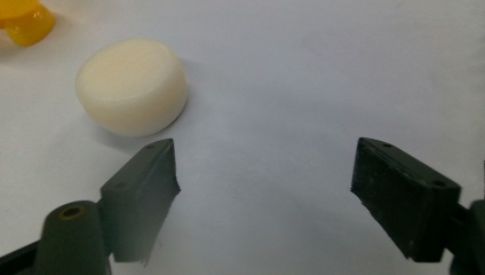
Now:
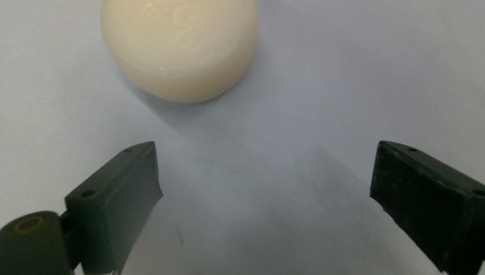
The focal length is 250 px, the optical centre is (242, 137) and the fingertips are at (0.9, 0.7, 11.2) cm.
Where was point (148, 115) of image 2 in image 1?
[118, 155]
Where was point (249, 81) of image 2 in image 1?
[190, 112]
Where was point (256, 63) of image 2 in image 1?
[192, 100]
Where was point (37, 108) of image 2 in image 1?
[20, 179]
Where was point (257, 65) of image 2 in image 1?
[193, 102]
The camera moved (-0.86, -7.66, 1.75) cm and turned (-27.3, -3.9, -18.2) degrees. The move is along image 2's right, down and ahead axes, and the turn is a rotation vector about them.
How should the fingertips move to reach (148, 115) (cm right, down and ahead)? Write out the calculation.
Match in image 1: (118, 155)
Lens distortion: small
Corrected for the turn = (118, 155) rotated by (27.3, 3.9, 18.2) degrees = (146, -9)
Parallax in y = -9 - 115 = -124 px
Pixels from centre = -9 - 137 = -146 px
Depth = (focal length × move down - pixels from centre × move ahead) / parallax = (250 × (-7.66) - (-146) × 1.75) / (-124) = (-1915 - (-255.5)) / (-124) = -1659.5 / (-124) = 13.4 cm
Right of the camera = (x - centre x) × depth / focal length = (148 - 242) × 13.4 / 250 = -5.0 cm
Down from the camera = (y - centre y) × depth / focal length = (115 - 137) × 13.4 / 250 = -1.2 cm
From the fingertips = (right, down, depth) - fingertips = (-5.0, -1.2, 13.4) - (0.9, 0.7, 11.2) = (-5.9, -1.9, 2.2) cm
Between the fingers? no
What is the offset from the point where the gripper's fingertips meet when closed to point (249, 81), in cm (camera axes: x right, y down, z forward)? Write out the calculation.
Match in image 1: (190, 112)
Lens distortion: small
Corrected for the turn = (190, 112) rotated by (27.3, 3.9, 18.2) degrees = (233, -39)
Parallax in y = -39 - 81 = -120 px
Pixels from centre = -39 - 137 = -176 px
Depth = (focal length × move down - pixels from centre × move ahead) / parallax = (250 × (-7.66) - (-176) × 1.75) / (-120) = (-1915 - (-308)) / (-120) = -1607 / (-120) = 13.4 cm
Right of the camera = (x - centre x) × depth / focal length = (249 - 242) × 13.4 / 250 = 0.4 cm
Down from the camera = (y - centre y) × depth / focal length = (81 - 137) × 13.4 / 250 = -3.0 cm
From the fingertips = (right, down, depth) - fingertips = (0.4, -3.0, 13.4) - (0.9, 0.7, 11.2) = (-0.5, -3.7, 2.2) cm
Between the fingers? no
